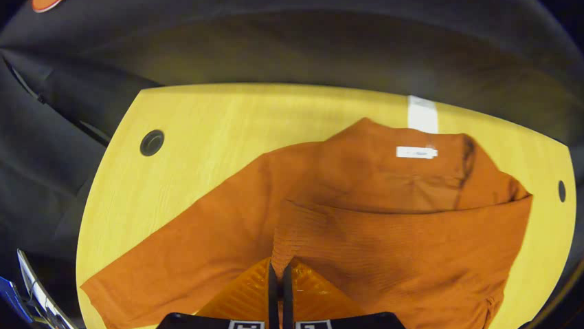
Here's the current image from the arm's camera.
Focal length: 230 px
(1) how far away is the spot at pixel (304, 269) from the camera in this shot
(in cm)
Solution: 12.3 centimetres
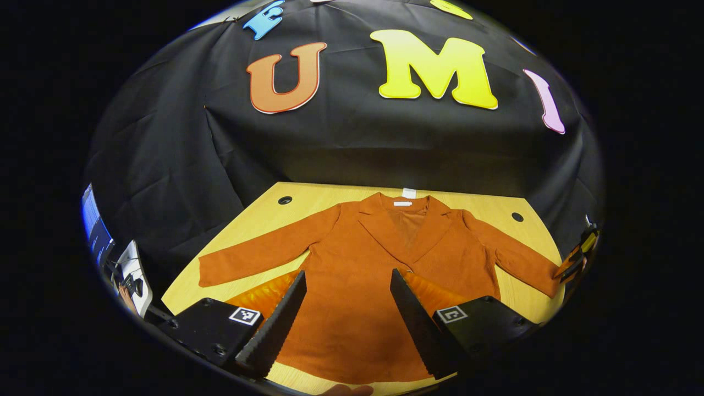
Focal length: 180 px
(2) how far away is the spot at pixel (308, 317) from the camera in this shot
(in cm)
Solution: 23.4 centimetres
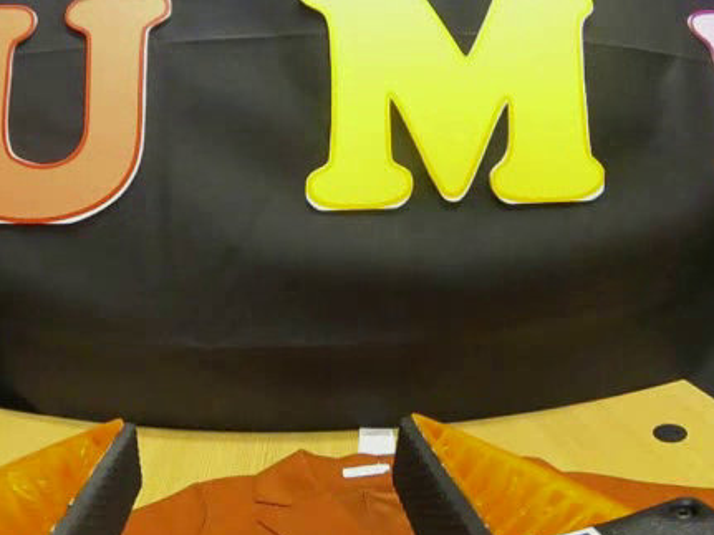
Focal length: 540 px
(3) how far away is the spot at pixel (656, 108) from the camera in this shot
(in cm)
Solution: 60.0 centimetres
